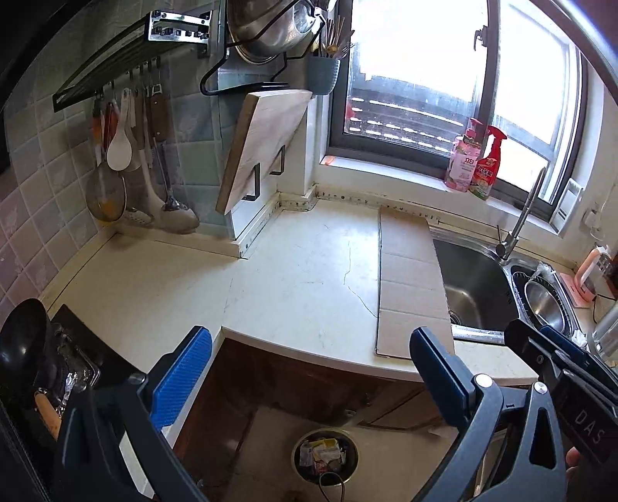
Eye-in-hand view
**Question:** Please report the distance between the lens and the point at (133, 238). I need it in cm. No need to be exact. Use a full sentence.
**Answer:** Along the camera's viewing axis, the point at (133, 238) is 60 centimetres out.

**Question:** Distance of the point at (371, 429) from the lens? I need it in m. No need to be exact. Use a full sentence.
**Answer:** The distance between the lens and the point at (371, 429) is 0.86 metres.

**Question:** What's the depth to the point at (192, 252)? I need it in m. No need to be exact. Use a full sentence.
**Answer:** In this image, the depth of the point at (192, 252) is roughly 0.56 metres.

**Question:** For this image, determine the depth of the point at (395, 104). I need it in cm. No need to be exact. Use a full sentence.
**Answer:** The camera is separated from the point at (395, 104) by 67 centimetres.

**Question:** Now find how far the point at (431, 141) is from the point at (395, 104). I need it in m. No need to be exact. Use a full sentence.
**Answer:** A straight line from the point at (395, 104) to the point at (431, 141) would be 0.19 metres long.

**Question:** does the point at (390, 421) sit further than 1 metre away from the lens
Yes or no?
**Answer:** No

